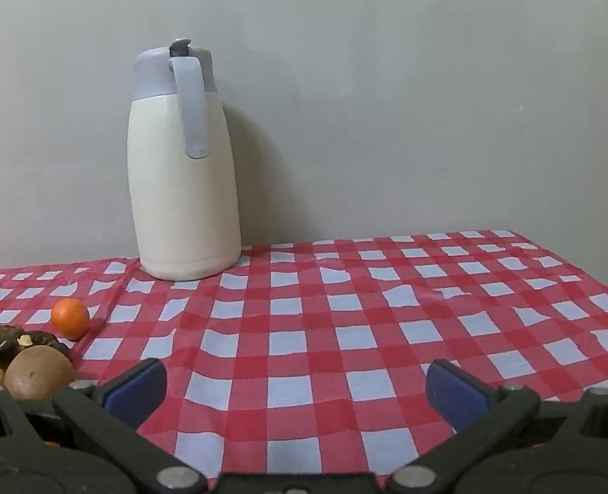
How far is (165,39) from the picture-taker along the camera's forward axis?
48.2cm

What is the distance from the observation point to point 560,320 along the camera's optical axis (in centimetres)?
31.0

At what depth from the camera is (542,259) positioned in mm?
454

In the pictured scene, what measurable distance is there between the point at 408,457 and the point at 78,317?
0.965 feet

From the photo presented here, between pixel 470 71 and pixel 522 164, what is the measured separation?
17.4 centimetres

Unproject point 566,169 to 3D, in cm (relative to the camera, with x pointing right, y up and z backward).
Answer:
(45.9, 14.1, -58.5)

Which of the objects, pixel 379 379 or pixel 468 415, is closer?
pixel 468 415

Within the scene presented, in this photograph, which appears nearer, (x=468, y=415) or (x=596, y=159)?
(x=468, y=415)

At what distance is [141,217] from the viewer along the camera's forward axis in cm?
43.2

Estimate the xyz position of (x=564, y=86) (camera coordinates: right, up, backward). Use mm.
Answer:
(445, 280, -540)

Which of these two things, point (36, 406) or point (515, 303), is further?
point (515, 303)

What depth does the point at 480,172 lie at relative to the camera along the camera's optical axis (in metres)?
0.575

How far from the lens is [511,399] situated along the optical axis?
0.256 ft

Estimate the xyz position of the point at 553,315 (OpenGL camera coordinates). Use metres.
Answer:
(0.238, -0.062, -0.325)

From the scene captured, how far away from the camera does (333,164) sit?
55.5cm

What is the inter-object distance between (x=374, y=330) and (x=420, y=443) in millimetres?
134

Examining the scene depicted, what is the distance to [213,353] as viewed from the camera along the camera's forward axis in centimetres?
30.5

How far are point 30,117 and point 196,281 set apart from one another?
0.386m

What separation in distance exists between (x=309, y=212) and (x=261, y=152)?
0.355 ft

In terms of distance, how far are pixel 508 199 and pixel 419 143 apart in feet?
0.601

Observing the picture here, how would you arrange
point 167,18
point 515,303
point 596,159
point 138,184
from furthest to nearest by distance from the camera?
point 596,159
point 167,18
point 138,184
point 515,303

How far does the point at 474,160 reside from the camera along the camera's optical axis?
1.865 feet

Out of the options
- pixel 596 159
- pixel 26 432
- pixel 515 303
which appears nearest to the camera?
pixel 26 432
